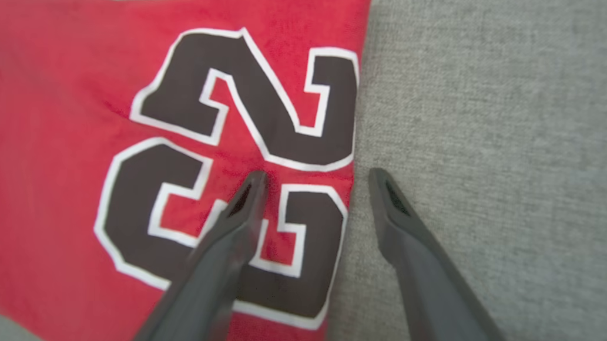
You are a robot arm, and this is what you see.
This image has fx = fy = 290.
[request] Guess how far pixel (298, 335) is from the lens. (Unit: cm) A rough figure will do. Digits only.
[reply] 9
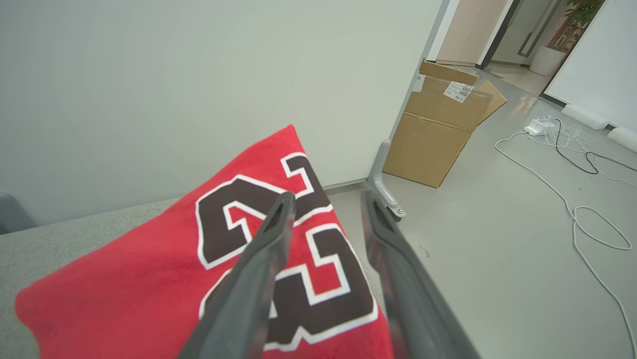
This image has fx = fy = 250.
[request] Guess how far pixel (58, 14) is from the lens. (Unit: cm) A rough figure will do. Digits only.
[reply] 28
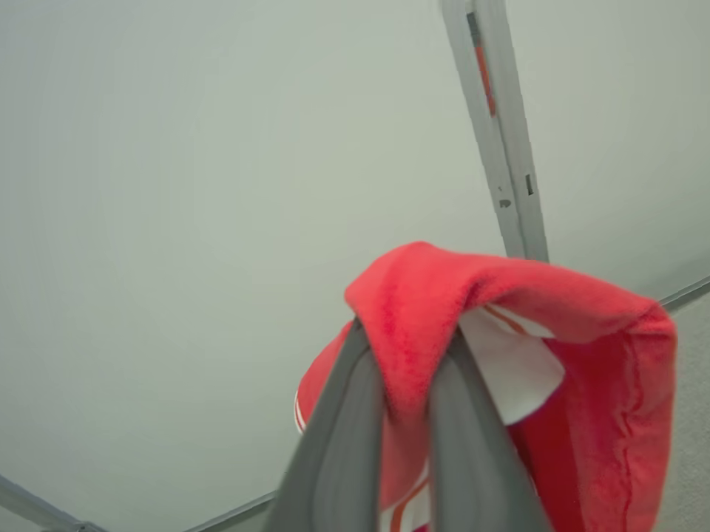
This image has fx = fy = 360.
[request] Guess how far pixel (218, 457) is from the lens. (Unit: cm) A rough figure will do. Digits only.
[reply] 73
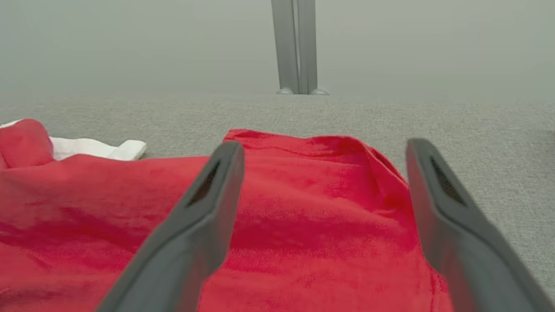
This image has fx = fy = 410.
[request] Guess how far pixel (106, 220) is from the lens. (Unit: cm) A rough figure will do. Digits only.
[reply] 24
